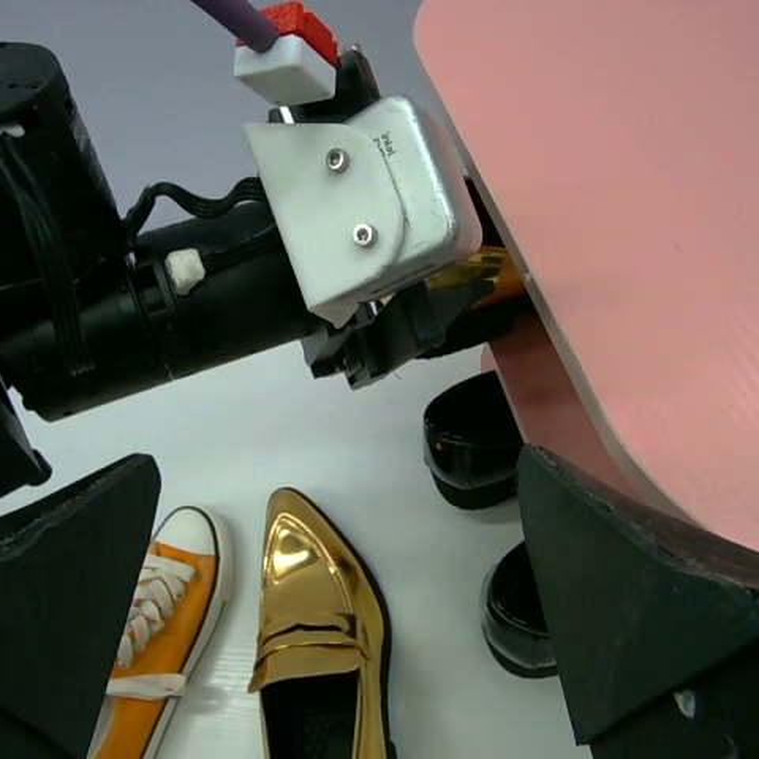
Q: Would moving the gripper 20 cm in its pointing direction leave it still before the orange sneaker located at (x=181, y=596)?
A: no
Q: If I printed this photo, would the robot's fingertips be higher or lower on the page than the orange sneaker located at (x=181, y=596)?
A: higher
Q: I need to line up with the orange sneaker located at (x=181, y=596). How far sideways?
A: left: 14.4 cm
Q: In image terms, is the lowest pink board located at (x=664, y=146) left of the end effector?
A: no
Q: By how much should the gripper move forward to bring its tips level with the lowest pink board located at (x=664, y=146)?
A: 13.5 cm
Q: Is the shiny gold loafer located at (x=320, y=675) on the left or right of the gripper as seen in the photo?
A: left
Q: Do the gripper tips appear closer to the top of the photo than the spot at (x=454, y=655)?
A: yes
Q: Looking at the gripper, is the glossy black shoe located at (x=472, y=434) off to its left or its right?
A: right
